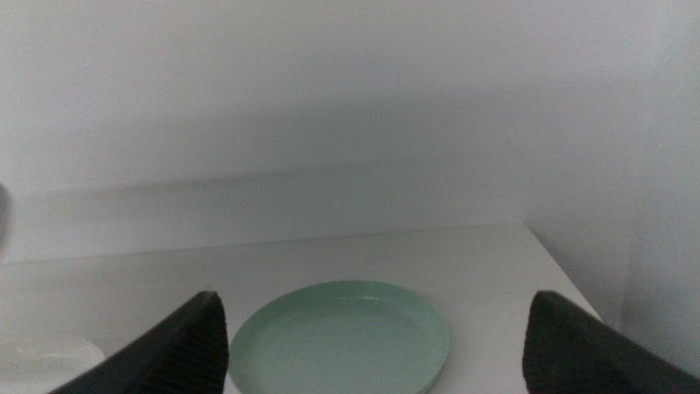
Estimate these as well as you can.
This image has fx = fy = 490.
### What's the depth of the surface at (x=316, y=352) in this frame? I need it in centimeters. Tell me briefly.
The camera sees the surface at (x=316, y=352) at a depth of 43.8 centimetres.

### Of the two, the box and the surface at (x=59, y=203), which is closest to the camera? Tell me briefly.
I can't spot any box.

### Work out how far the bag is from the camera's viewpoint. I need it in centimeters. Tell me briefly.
I don't see the bag anywhere in the frame.

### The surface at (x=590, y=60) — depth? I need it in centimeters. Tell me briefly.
The depth of the surface at (x=590, y=60) is 59.3 centimetres.

